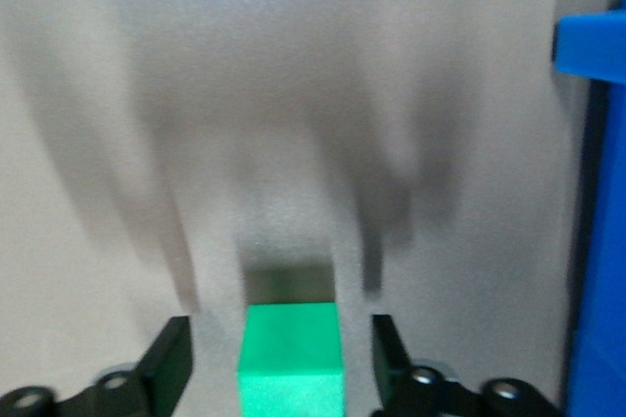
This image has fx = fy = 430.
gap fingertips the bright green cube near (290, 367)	0.032 m.
